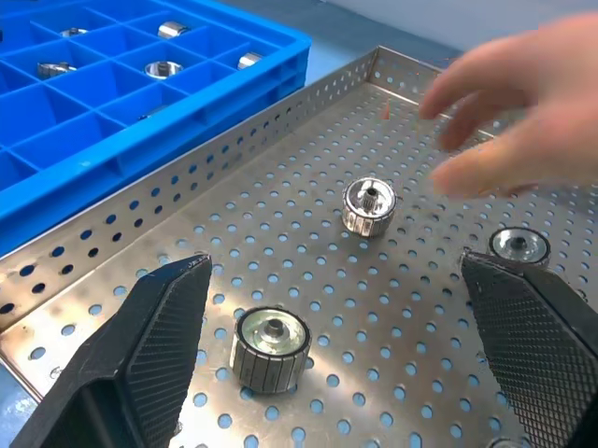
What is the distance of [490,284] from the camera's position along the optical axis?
8.8cm

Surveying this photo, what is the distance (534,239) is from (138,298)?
28.5 cm

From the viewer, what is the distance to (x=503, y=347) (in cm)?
8.3

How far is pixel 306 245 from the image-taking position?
25.5cm

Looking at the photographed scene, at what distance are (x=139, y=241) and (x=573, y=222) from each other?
34.1cm

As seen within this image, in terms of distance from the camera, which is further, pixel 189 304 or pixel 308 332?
pixel 308 332

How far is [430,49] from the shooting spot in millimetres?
540

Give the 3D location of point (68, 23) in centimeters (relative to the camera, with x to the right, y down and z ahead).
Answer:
(-22.1, -19.8, 36.1)

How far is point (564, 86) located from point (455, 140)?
102 millimetres

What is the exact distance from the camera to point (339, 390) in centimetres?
19.1

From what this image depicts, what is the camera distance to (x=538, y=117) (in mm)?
138

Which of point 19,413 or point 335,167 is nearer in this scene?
point 19,413

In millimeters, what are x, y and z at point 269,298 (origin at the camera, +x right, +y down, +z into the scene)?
(-14, 45, 222)

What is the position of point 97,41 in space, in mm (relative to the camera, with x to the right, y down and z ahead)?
(-175, -164, 329)

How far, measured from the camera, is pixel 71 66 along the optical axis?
12.05 inches

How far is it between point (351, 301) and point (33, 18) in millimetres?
381

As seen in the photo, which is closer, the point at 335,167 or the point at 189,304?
the point at 189,304

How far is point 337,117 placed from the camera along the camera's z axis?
36.7cm

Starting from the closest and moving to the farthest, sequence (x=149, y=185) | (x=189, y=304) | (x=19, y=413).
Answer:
(x=189, y=304)
(x=19, y=413)
(x=149, y=185)

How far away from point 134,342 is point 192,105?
214mm

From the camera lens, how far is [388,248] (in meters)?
0.261

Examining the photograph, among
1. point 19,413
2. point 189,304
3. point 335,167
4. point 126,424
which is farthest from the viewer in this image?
point 335,167

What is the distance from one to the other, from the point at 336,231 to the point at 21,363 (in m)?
0.197
